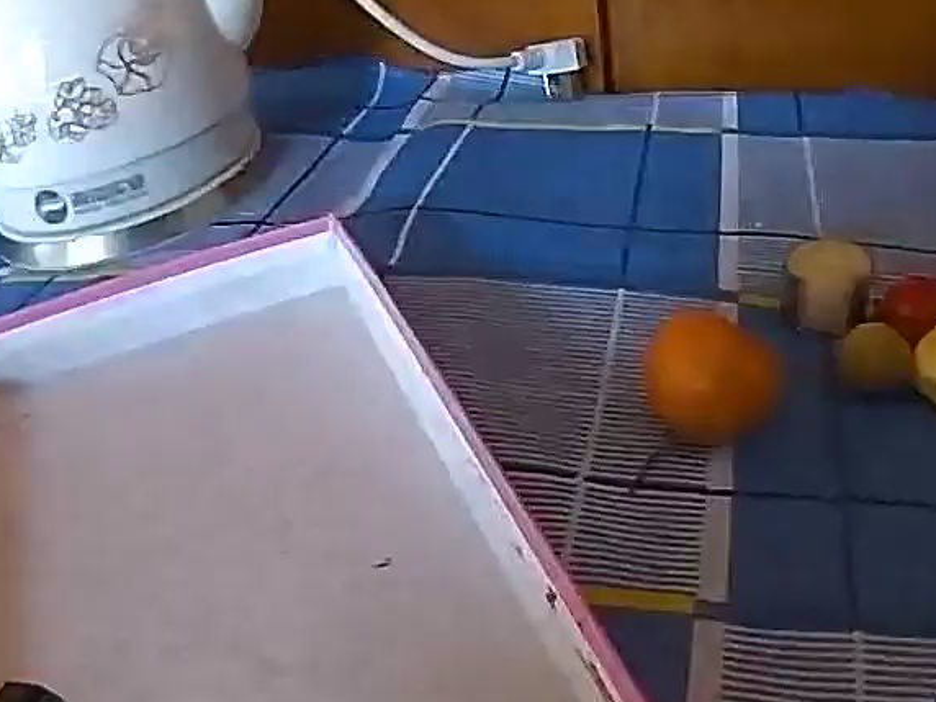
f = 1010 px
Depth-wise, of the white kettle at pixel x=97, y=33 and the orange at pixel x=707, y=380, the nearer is the orange.
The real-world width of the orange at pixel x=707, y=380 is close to 4.0 centimeters.
